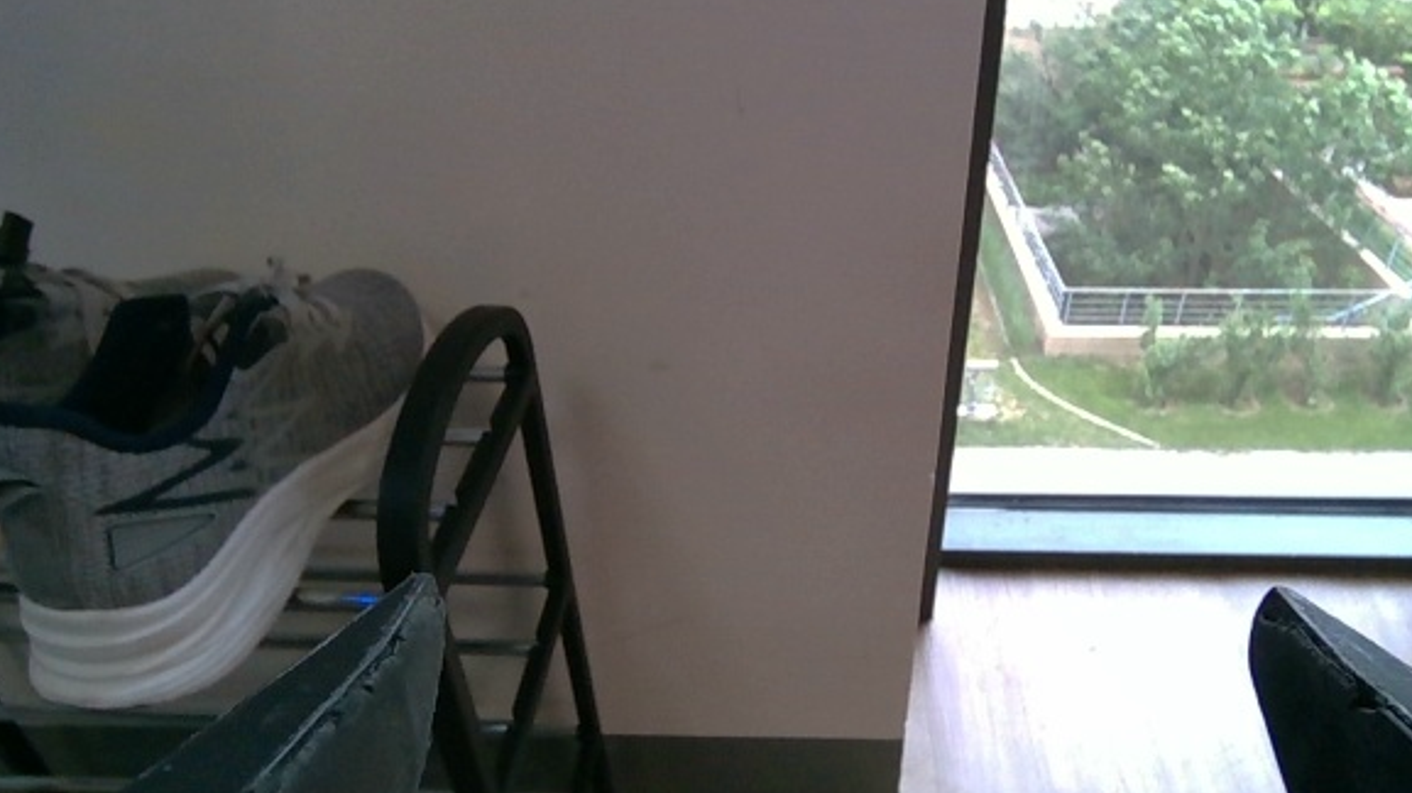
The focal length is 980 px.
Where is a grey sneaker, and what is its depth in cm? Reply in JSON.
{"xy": [167, 498], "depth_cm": 33.0}
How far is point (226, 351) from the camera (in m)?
0.344
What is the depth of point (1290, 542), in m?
1.156
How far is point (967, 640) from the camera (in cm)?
106.8
